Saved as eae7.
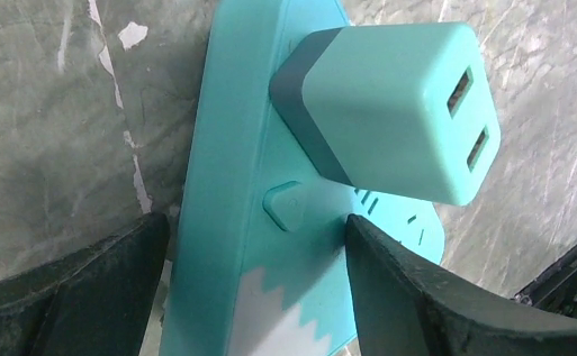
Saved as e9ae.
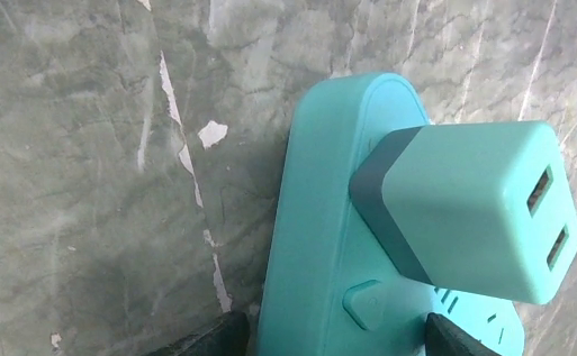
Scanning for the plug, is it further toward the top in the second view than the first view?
no
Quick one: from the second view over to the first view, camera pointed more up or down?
down
